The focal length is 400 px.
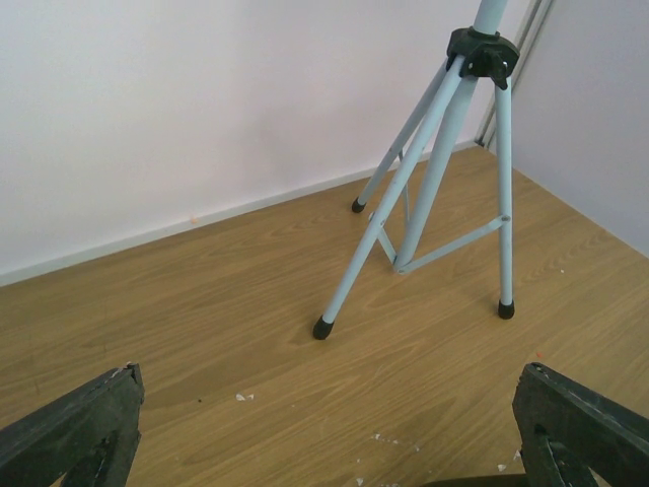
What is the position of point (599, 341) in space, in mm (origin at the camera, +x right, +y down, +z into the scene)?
(348, 118, 494)

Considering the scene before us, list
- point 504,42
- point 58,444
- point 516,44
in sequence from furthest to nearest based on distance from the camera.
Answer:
point 516,44 → point 504,42 → point 58,444

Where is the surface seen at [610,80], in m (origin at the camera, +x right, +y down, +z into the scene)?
(0.462, -0.268, 0.632)

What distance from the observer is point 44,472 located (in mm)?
64

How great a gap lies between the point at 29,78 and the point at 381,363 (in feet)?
1.494

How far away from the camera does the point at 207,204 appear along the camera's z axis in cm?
59.0

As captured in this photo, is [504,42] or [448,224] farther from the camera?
[448,224]

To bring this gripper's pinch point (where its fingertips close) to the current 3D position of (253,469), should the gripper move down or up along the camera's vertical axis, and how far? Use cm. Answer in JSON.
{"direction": "down", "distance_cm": 16.5}

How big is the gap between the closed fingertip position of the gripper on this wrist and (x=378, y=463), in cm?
32.5

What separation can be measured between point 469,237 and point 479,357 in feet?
0.466

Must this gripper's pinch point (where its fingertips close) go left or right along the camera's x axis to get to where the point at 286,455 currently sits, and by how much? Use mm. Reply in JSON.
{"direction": "left", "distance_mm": 35}

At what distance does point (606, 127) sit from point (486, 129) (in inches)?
9.02

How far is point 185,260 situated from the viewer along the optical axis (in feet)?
1.708

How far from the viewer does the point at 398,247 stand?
577 mm

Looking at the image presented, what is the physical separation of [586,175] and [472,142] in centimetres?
22.9

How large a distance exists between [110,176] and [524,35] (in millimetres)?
723

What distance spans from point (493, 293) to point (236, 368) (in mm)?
346

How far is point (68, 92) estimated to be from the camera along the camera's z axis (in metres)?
0.399

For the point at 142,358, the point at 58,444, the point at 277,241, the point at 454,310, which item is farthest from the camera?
the point at 277,241

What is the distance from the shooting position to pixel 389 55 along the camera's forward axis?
1.945 feet

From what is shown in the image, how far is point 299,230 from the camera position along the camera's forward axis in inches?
22.93

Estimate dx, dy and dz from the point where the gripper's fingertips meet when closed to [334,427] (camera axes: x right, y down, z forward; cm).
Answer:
(1.0, 14.2, 29.3)

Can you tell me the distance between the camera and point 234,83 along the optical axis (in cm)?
49.0

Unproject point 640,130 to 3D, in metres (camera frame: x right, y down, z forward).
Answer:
(0.499, -0.185, 0.619)

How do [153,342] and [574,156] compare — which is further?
[574,156]

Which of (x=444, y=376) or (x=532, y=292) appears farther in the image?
(x=532, y=292)

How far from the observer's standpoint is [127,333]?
437 mm
